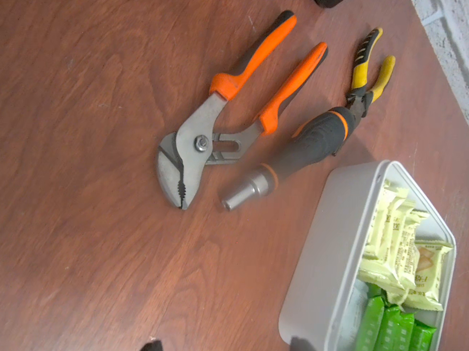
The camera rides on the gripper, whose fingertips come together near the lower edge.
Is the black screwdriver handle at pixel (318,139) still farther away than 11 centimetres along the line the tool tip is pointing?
Yes.
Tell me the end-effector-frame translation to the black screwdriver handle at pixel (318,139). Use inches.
3.0 to the right, then 1.8 up, then 5.9 forward
